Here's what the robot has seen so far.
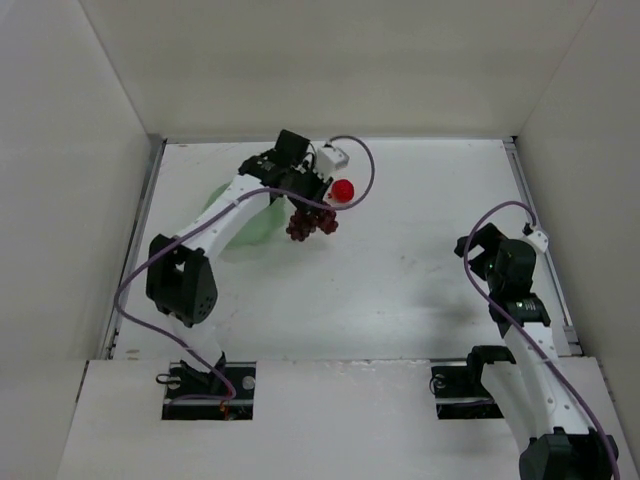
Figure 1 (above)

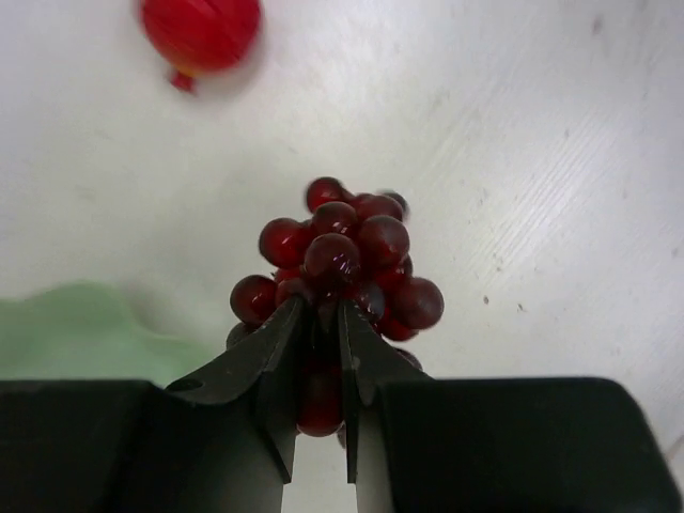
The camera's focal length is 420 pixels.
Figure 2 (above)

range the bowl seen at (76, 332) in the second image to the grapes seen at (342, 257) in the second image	9.1 in
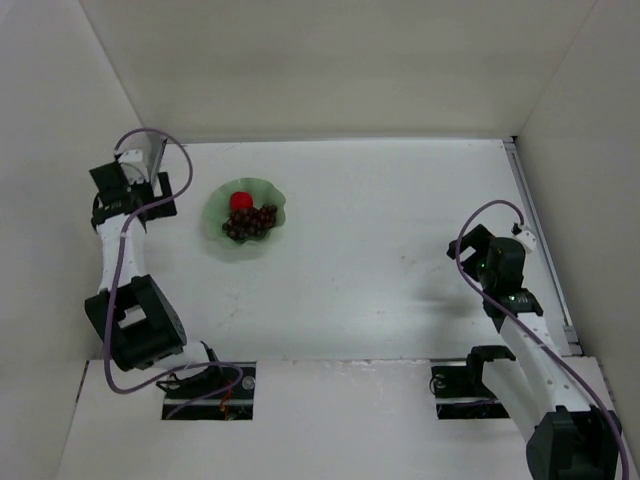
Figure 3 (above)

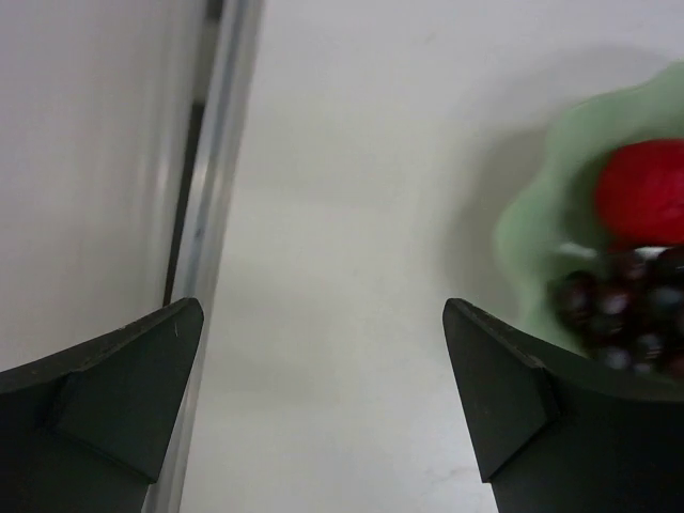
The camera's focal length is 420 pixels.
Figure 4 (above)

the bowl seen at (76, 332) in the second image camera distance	11.0 in
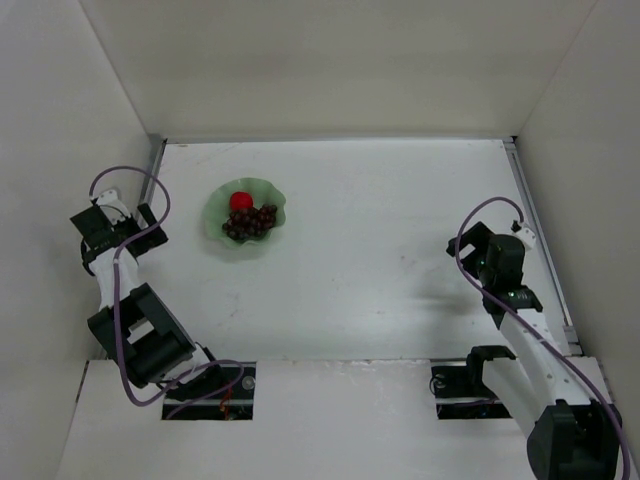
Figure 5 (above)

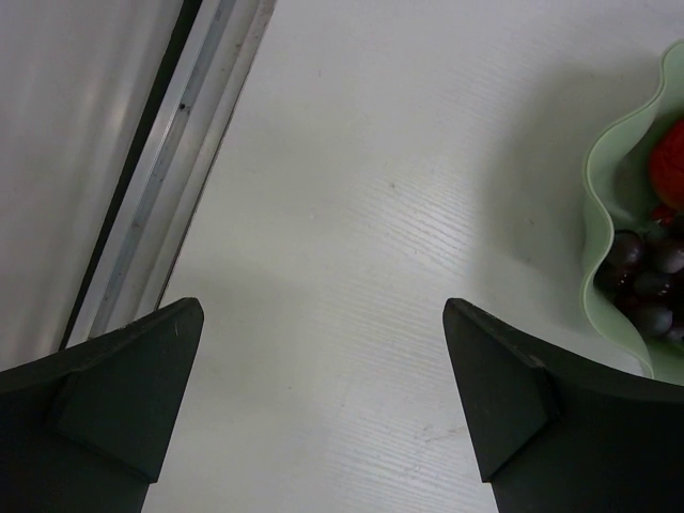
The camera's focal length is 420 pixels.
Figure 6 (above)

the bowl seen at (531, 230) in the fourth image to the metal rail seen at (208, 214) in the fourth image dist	8.9 in
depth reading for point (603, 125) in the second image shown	11.1 in
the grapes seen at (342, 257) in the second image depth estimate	5.5 in
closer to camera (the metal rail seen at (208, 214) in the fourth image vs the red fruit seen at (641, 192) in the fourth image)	The red fruit
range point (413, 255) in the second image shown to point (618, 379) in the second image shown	7.7 in
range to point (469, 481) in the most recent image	11.0 in
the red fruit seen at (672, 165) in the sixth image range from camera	9.8 in
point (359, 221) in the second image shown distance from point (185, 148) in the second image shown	6.7 in
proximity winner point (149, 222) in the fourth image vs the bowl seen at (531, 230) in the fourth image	The bowl seen at (531, 230) in the fourth image
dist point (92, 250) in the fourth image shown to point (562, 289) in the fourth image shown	13.2 in
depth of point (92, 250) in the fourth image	12.4 in
